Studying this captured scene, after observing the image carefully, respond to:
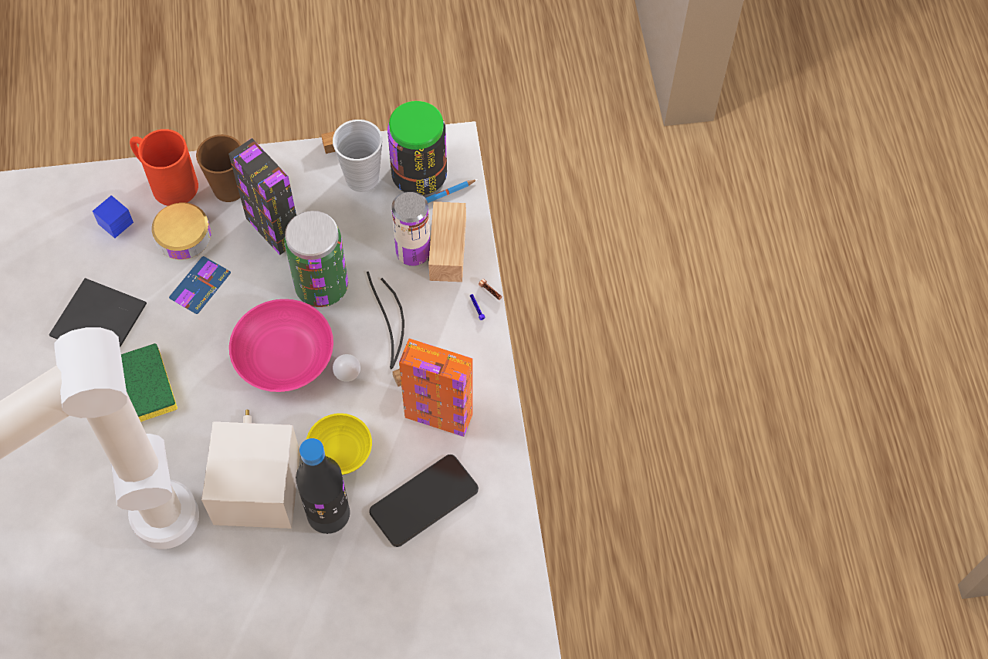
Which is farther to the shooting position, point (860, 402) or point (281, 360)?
point (860, 402)

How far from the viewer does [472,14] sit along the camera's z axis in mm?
3590

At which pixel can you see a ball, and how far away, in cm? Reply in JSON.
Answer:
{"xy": [346, 367], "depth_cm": 205.3}

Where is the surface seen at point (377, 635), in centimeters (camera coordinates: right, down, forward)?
(-15.6, 40.9, 191.4)

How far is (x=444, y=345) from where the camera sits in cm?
211.4

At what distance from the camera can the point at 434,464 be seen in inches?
79.44

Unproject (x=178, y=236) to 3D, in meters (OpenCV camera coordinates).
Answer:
(-0.474, -0.140, 2.153)

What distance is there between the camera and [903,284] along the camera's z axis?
10.656 feet

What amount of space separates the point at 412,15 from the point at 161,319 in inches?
65.88

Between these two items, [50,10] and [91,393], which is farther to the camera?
[50,10]

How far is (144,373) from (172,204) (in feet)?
0.93

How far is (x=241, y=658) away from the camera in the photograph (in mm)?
1897

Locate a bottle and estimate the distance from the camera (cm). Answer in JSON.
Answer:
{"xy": [322, 488], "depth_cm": 184.4}

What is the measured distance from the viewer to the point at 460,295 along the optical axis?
7.061ft

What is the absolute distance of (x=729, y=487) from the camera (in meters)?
3.02

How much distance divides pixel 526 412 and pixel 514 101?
0.82 metres

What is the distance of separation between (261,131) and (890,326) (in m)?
1.53

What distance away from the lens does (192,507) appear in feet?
6.42

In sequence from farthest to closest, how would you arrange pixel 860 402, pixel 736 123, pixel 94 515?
pixel 736 123, pixel 860 402, pixel 94 515
